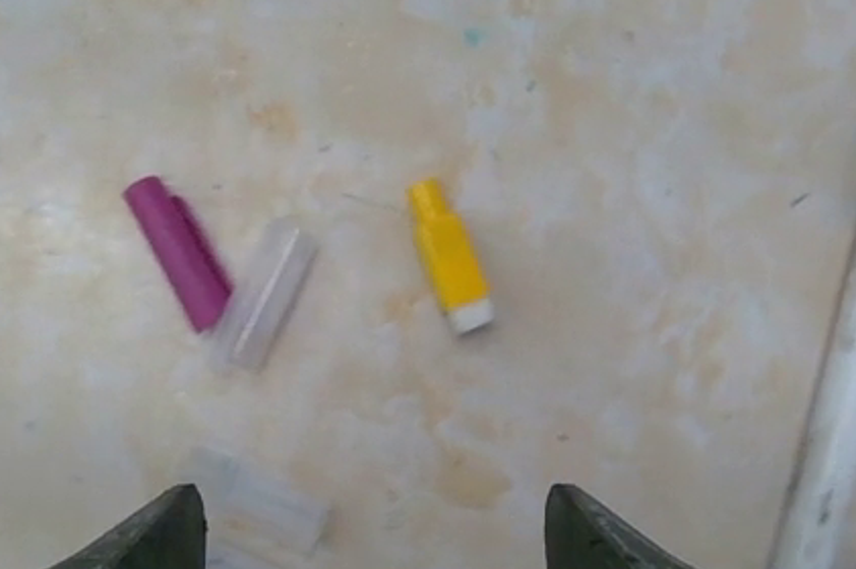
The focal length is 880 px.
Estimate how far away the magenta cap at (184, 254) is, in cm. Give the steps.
Actual span ≈ 4.1 cm
Edges: (144, 179), (219, 318)
Span in the image = sqrt((219 - 144)^2 + (318 - 179)^2) = 158 px
Depth = focal length * actual span / span in the image = 880 * 4.1 / 158 = 22.8 cm
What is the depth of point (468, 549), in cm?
24.6
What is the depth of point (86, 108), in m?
0.23
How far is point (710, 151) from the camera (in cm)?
25.1
